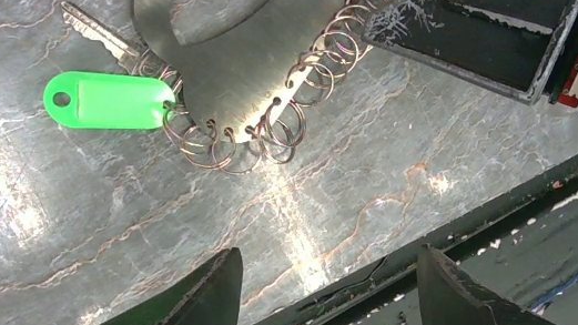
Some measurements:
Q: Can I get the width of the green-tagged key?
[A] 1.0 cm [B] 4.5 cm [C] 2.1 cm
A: C
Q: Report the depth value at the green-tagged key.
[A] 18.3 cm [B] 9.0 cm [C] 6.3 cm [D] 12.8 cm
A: A
